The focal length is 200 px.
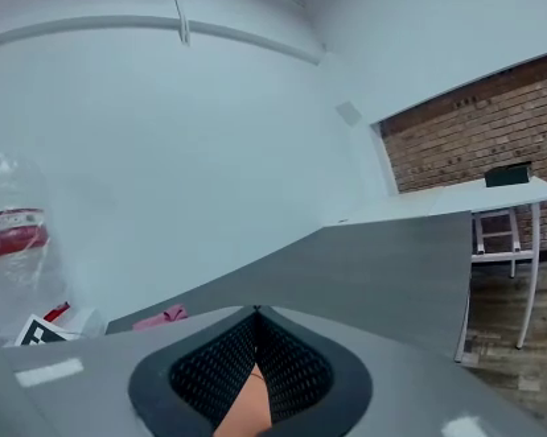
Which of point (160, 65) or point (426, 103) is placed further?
point (426, 103)

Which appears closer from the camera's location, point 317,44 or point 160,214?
point 160,214

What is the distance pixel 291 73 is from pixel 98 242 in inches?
58.73

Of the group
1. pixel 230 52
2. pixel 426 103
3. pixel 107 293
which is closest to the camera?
pixel 107 293

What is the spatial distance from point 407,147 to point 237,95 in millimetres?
1388

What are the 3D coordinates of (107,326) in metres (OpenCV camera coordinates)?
(-0.561, 0.380, 0.508)

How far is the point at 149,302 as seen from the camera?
63.3cm

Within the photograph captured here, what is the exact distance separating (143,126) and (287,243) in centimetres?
86.2

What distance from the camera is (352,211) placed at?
137.3cm

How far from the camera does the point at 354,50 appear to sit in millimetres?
1283

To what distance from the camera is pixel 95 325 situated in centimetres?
41.9

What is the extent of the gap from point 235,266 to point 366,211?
2.909 ft

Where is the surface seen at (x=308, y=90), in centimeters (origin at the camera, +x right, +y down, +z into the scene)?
(26.6, -93.2, 128.8)

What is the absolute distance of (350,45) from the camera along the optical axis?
1284 mm

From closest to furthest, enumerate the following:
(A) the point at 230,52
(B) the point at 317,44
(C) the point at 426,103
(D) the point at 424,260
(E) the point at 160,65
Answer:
(D) the point at 424,260 < (E) the point at 160,65 < (A) the point at 230,52 < (C) the point at 426,103 < (B) the point at 317,44

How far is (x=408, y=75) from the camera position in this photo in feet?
3.593

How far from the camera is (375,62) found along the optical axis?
121.5cm

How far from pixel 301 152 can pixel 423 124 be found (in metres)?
1.056

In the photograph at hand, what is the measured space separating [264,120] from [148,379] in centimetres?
114.2

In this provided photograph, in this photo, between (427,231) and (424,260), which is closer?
(424,260)

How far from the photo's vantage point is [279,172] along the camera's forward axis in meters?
1.044

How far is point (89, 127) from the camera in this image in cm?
52.8

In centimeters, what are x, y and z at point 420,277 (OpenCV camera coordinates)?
(31.7, 12.9, 36.9)
